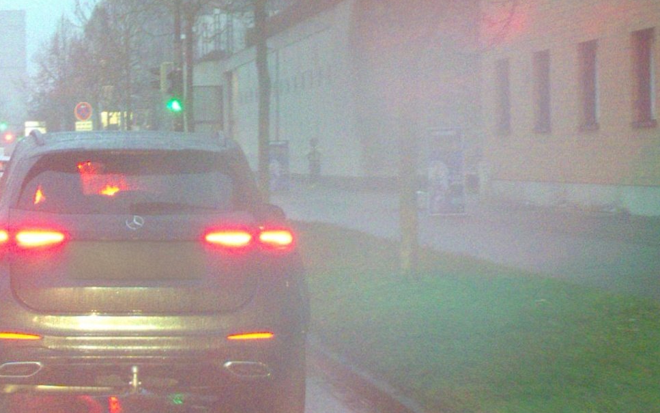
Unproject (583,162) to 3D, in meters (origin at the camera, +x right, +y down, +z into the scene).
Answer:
(4.75, -0.82, 43.98)

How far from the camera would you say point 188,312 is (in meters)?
11.4

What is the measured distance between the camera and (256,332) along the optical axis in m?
11.4

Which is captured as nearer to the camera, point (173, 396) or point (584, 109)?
point (173, 396)

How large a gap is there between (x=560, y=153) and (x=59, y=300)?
3517 cm

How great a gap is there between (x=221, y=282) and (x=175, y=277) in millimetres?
232

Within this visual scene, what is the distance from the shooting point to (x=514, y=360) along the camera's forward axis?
15.3m

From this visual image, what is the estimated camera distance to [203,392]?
11309mm

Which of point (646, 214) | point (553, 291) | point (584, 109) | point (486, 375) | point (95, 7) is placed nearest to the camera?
point (95, 7)

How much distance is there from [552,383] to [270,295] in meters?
2.84

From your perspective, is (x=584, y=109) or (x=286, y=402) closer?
(x=286, y=402)

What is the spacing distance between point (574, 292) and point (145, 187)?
10699mm

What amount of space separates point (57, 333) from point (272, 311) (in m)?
1.05

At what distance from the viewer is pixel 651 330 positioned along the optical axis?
1706 centimetres

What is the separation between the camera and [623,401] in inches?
500

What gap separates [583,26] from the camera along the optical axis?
143ft

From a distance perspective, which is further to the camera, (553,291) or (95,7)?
(553,291)

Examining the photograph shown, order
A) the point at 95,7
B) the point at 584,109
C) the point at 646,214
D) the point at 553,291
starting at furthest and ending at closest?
the point at 584,109
the point at 646,214
the point at 553,291
the point at 95,7

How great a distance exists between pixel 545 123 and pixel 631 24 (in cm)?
715

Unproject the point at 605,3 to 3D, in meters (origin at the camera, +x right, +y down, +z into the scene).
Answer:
(4.94, -3.62, 42.12)

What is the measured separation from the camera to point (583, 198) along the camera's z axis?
44164mm

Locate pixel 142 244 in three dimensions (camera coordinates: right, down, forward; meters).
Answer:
(-0.91, 0.18, 11.39)

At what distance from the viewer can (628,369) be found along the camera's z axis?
47.3ft
